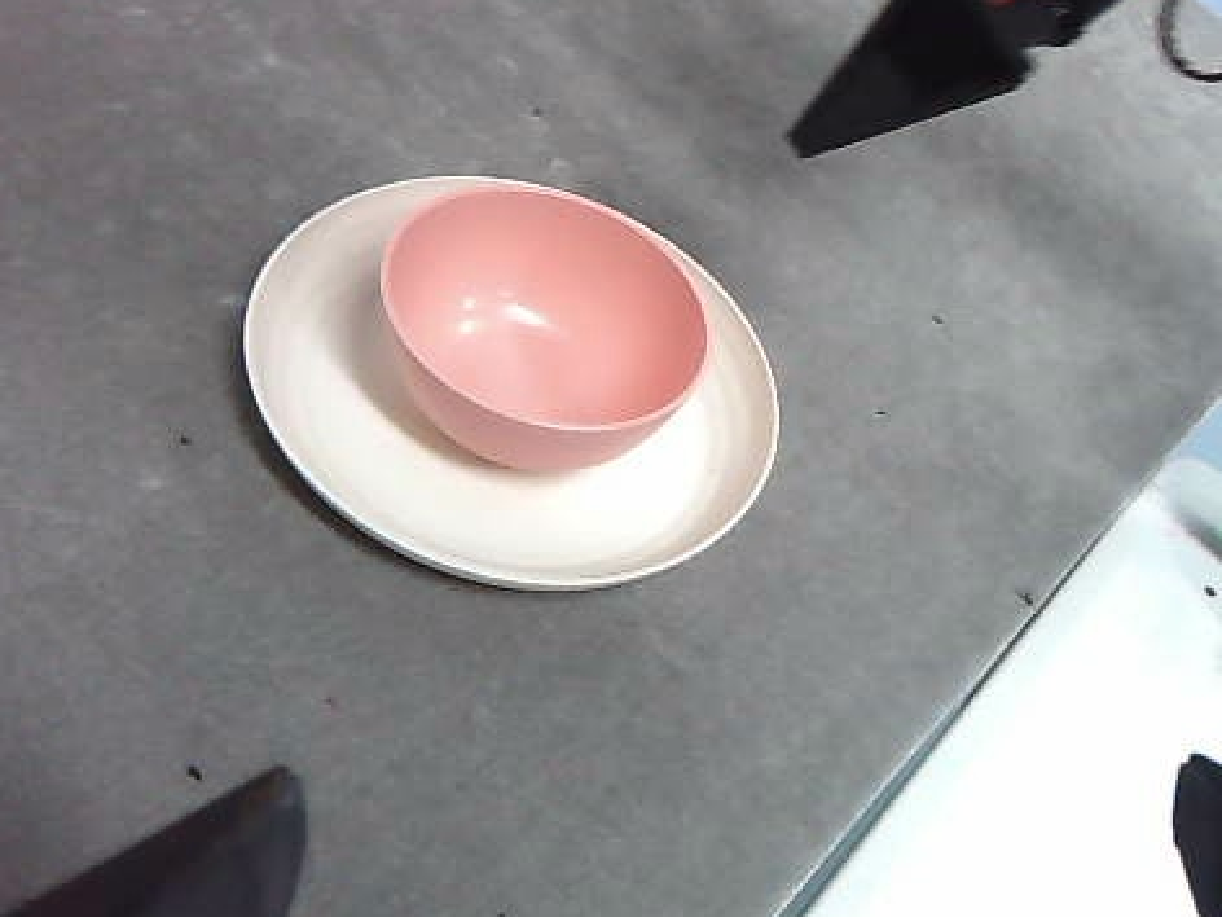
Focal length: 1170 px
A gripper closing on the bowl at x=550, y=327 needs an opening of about 0.120 m.
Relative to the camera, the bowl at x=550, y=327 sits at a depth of 0.485 m.
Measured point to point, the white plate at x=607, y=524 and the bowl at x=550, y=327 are 0.095 m apart.
